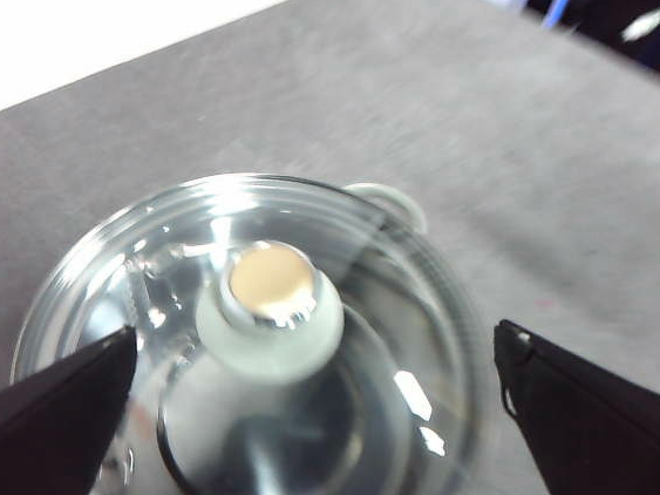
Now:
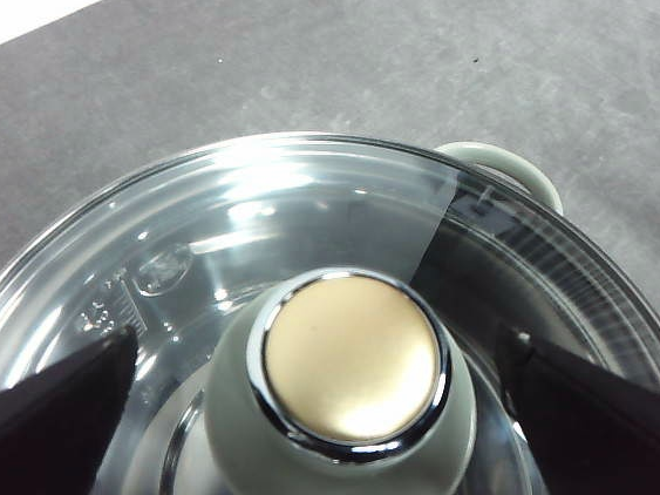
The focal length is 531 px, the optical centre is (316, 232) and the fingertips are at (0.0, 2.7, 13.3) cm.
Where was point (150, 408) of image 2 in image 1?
[161, 352]
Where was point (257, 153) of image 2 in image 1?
[227, 186]
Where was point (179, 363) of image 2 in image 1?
[179, 323]
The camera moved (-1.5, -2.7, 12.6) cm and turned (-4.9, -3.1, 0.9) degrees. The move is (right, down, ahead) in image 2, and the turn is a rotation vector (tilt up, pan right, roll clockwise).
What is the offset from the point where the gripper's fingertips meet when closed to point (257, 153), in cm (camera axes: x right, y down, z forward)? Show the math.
In image 1: (227, 186)
Lens distortion: small, but there's too little parallax to triangulate reliably
Depth by eye ≈ 22.9 cm
Right of the camera = (x - centre x) · depth / focal length = (257 - 316) · 22.9 / 531 = -2.5 cm
Down from the camera = (y - centre y) · depth / focal length = (153 - 232) · 22.9 / 531 = -3.4 cm
From the fingertips = (right, down, depth) - fingertips = (-2.5, -3.4, 22.9) - (0.0, 2.7, 13.3) = (-2.5, -6.1, 9.6) cm
Between the fingers? no
